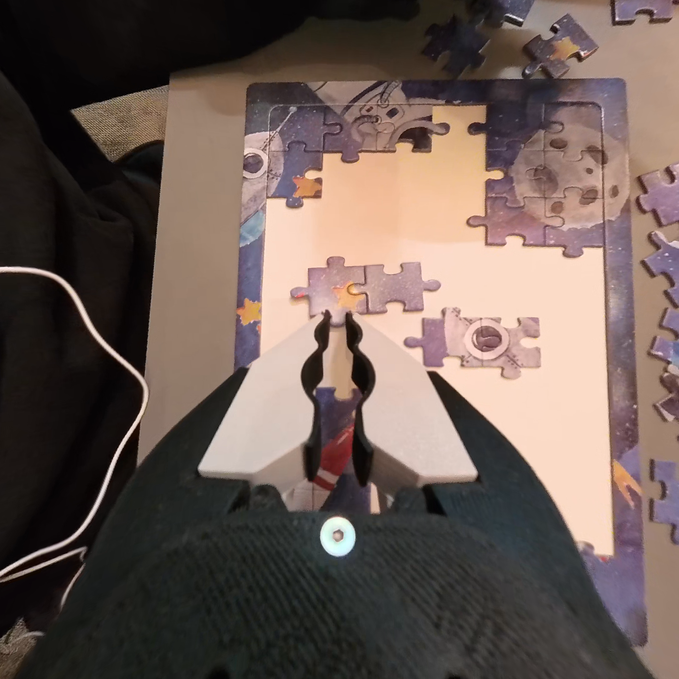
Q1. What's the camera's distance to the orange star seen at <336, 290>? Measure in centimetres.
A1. 16.1

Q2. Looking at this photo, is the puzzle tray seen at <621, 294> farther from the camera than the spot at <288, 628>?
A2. yes

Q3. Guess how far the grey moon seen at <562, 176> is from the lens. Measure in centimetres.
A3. 16.1

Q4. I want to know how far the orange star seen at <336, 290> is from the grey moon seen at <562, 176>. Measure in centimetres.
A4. 14.3

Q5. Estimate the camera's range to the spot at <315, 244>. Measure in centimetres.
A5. 16.4

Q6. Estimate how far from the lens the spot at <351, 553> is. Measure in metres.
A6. 0.048

